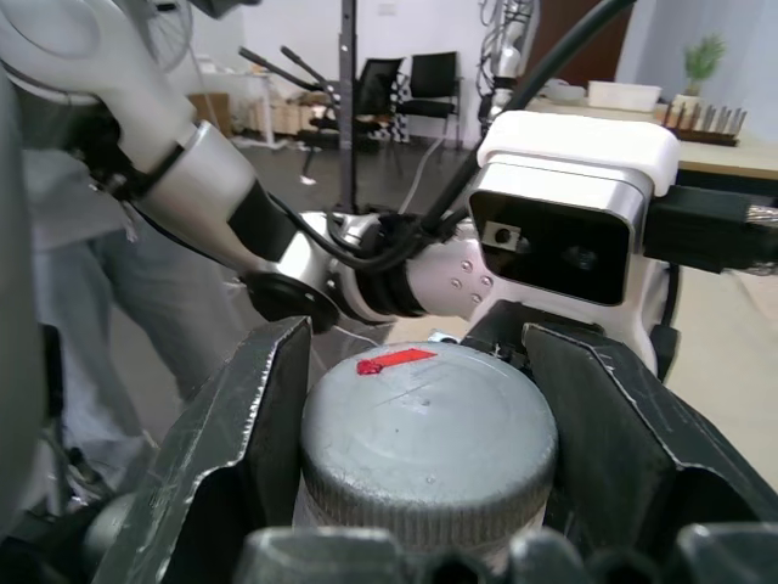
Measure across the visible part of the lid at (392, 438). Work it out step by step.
True size: about 4.2 cm
Edge pixels: (301, 420), (554, 472)
Apparent size = sqrt((554 - 301)^2 + (472 - 420)^2) = 258 px
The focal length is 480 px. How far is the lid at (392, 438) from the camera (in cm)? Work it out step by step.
Distance = focal length * true size / apparent size = 480 * 4.2 / 258 = 7.8 cm
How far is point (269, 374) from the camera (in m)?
0.071
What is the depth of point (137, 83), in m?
0.244
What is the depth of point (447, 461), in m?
0.074
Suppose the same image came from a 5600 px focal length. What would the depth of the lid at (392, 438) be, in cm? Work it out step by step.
Distance = focal length * true size / apparent size = 5600 * 4.2 / 258 = 91.2 cm
